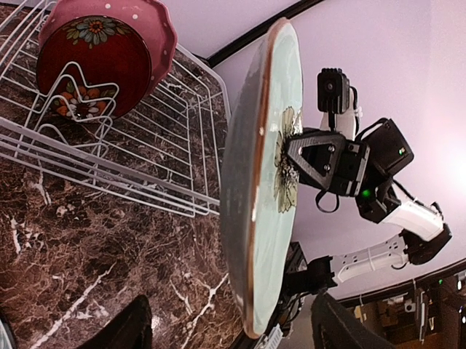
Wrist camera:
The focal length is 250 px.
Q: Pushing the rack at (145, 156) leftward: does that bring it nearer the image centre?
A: No.
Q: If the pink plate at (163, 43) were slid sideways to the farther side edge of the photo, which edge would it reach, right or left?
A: Right.
